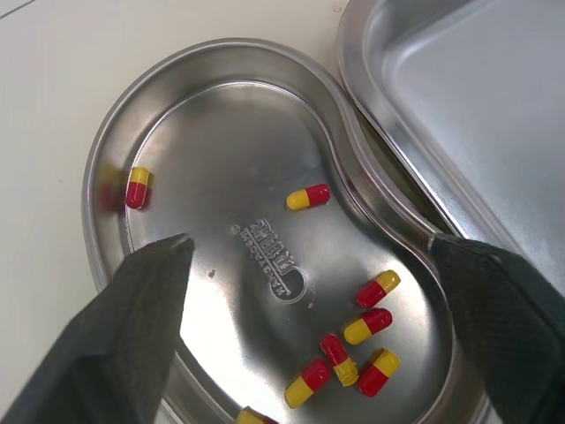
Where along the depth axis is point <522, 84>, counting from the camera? 155 mm
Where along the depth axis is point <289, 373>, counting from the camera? 128 mm
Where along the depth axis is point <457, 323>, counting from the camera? 87 mm
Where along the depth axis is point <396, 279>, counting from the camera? 130 mm
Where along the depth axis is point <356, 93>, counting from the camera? 133 mm
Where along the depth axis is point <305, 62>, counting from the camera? 142 mm
